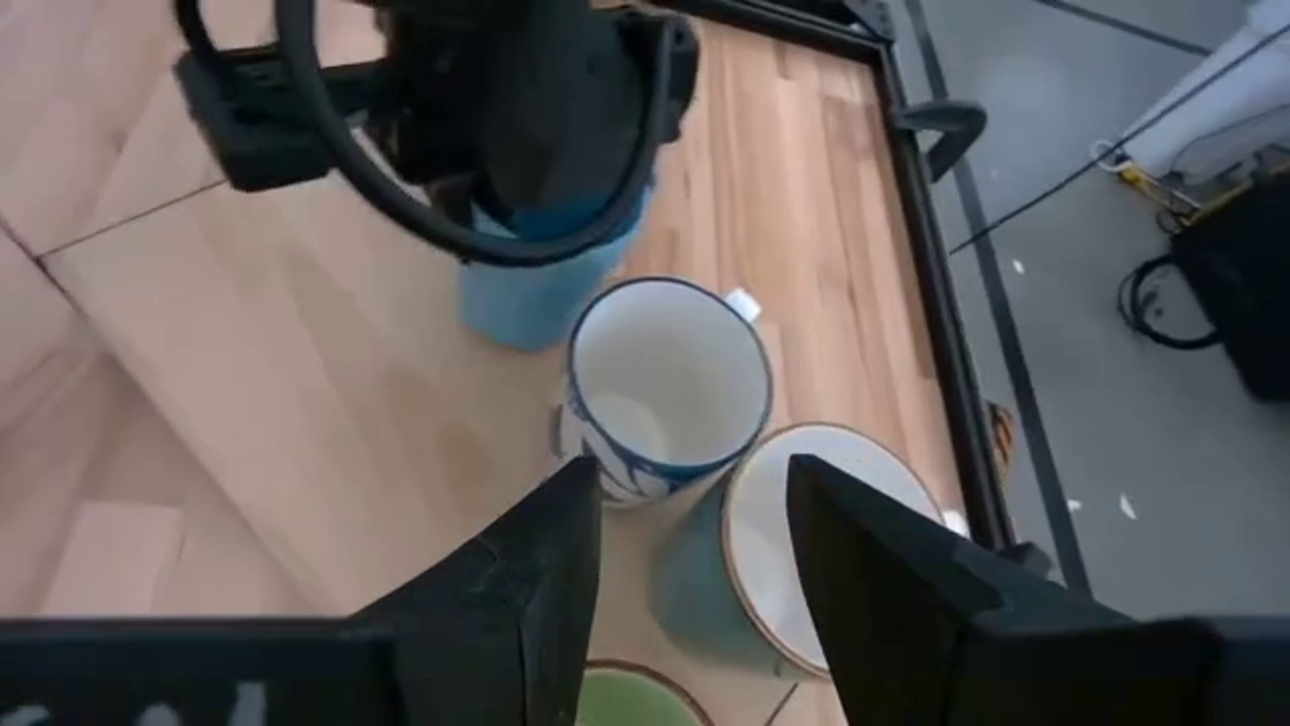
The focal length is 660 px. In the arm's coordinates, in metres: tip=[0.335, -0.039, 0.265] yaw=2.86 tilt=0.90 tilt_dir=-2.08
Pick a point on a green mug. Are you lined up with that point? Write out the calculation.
Green mug: at (646, 694)
Where the gripper would land if lowered straight down: (512, 648)
Gap right in the image ≈ 0.032 m
Gap up in the image ≈ -0.026 m
Image right, in the arm's axes = (cos(yaw), sin(yaw)) = (cos(2.86), sin(2.86)) = (-0.961, 0.278)
Image up, in the arm's axes = (-sin(yaw), cos(yaw)) = (-0.278, -0.961)
Move = gap right × image right + gap up × image up = 0.032 × (-0.961, 0.278) + (-0.026) × (-0.278, -0.961) = (-0.024, 0.034) m
Target = tip + move = (0.335, -0.039) + (-0.024, 0.034) = (0.311, -0.005) m
Distance to move = √((-0.024)² + 0.034²) = 0.042 m
Lined up (within 0.02 m)? 0.042 ≥ 0.02, so no
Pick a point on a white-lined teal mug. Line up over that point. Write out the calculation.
White-lined teal mug: at (766, 537)
Where the gripper would land if lowered straight down: (512, 648)
Gap right in the image ≈ 0.072 m
Gap up in the image ≈ 0.025 m
Image right, in the arm's axes = (cos(yaw), sin(yaw)) = (cos(2.86), sin(2.86)) = (-0.961, 0.278)
Image up, in the arm's axes = (-sin(yaw), cos(yaw)) = (-0.278, -0.961)
Move = gap right × image right + gap up × image up = 0.072 × (-0.961, 0.278) + 0.025 × (-0.278, -0.961) = (-0.076, -0.004) m
Target = tip + move = (0.335, -0.039) + (-0.076, -0.004) = (0.259, -0.043) m
Distance to move = √((-0.076)² + (-0.004)²) = 0.076 m
Lined up before moving (within 0.02 m)? 0.076 ≥ 0.02, so no
